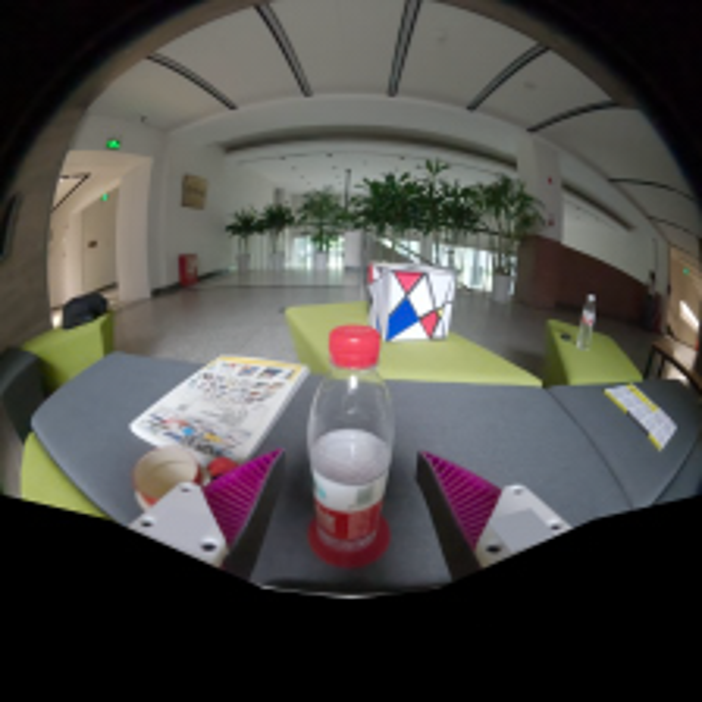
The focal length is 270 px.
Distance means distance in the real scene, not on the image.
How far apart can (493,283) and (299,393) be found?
4.056 m

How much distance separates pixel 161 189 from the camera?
309.7 cm

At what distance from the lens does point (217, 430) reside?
382 millimetres

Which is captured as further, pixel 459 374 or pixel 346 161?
pixel 346 161

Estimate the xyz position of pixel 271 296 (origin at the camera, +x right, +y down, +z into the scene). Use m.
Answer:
(-1.049, -0.705, 3.433)

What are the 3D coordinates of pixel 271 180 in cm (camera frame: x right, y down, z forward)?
(-233.2, -492.9, 659.3)

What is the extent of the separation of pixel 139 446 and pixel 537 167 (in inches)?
202.05

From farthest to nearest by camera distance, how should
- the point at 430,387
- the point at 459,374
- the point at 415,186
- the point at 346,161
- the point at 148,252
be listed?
the point at 346,161
the point at 148,252
the point at 415,186
the point at 459,374
the point at 430,387

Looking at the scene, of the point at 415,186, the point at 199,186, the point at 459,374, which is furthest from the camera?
the point at 199,186

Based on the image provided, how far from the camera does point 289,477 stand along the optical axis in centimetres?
32.7

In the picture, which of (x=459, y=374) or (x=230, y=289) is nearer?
(x=459, y=374)

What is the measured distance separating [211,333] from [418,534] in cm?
218.6

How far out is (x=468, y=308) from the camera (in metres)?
3.191

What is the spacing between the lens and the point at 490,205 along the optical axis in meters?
3.096

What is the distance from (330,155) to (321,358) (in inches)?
260.61

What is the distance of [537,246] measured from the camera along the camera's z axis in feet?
10.965

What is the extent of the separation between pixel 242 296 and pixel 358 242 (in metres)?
2.323

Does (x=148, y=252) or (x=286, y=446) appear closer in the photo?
(x=286, y=446)

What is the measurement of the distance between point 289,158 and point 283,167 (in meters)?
0.536

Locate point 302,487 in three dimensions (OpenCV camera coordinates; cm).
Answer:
(-6.2, 17.4, 31.4)

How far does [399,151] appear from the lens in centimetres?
462.3

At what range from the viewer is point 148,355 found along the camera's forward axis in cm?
160.2

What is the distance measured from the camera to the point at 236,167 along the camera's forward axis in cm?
501.2
